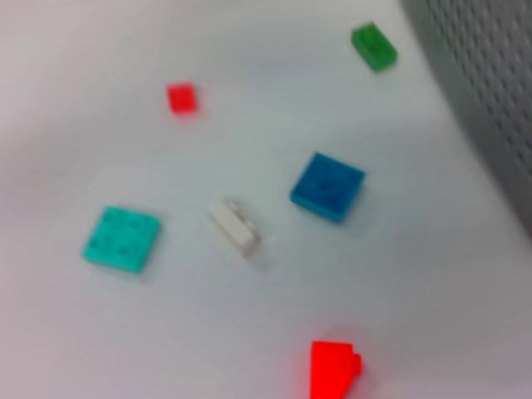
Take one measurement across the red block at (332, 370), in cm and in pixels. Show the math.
Real size: about 2.2 cm
Opposite edges: (311, 370), (361, 371)
Size in the image = sqrt((361 - 311)^2 + (371 - 370)^2) = 50 px
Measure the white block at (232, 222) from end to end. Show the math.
Real size: about 3.4 cm
Opposite edges: (214, 201), (254, 247)
Size in the image = sqrt((254 - 214)^2 + (247 - 201)^2) = 61 px
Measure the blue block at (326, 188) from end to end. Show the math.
Real size: about 3.1 cm
Opposite edges: (315, 213), (339, 162)
Size in the image = sqrt((339 - 315)^2 + (213 - 162)^2) = 56 px
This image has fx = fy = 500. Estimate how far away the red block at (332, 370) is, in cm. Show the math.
Depth = focal length * real size / size in the image = 500 * 2.2 / 50 = 22.0 cm
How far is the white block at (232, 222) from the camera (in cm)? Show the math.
Depth = focal length * real size / size in the image = 500 * 3.4 / 61 = 27.9 cm
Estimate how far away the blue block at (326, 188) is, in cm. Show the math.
Depth = focal length * real size / size in the image = 500 * 3.1 / 56 = 27.7 cm
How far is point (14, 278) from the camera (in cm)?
26.5
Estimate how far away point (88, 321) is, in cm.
25.1
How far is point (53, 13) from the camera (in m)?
0.360
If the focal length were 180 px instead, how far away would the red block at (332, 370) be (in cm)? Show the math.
Depth = focal length * real size / size in the image = 180 * 2.2 / 50 = 7.9 cm
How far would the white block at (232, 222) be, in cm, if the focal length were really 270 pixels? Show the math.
Depth = focal length * real size / size in the image = 270 * 3.4 / 61 = 15.0 cm
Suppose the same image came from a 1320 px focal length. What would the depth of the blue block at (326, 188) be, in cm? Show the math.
Depth = focal length * real size / size in the image = 1320 * 3.1 / 56 = 73.1 cm
